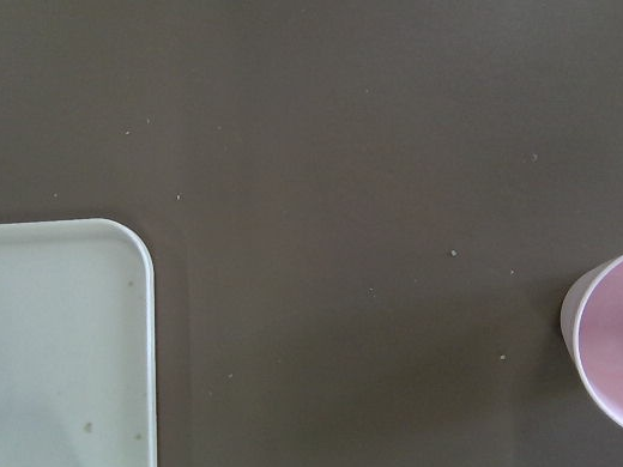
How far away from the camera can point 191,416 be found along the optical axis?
1.074 ft

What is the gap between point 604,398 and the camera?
23.0 centimetres

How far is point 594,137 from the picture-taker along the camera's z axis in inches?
11.08

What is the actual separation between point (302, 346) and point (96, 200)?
0.517 feet

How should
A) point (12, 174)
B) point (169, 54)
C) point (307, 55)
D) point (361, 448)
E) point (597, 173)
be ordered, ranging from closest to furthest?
point (597, 173), point (361, 448), point (307, 55), point (169, 54), point (12, 174)

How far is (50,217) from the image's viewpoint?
0.358 meters

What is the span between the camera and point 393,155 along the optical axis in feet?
1.006

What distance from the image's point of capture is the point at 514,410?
283mm

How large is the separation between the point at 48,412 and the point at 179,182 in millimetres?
165

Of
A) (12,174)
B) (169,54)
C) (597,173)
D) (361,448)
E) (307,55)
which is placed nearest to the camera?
(597,173)

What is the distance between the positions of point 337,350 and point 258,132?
0.439ft

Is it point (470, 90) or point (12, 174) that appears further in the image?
point (12, 174)

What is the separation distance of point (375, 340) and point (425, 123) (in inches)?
4.83

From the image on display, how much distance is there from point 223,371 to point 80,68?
209mm

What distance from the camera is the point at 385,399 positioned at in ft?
0.984

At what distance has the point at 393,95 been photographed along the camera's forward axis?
0.309 m

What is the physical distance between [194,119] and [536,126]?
195 mm

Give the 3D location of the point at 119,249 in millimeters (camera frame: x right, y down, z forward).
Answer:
(-116, 10, 343)

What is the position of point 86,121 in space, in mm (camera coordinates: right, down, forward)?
(-140, -70, 355)

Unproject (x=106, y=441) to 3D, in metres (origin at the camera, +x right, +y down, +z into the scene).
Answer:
(-0.124, 0.126, 0.338)

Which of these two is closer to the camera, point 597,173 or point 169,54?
point 597,173

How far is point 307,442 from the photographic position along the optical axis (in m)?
0.310

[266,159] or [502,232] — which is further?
[266,159]
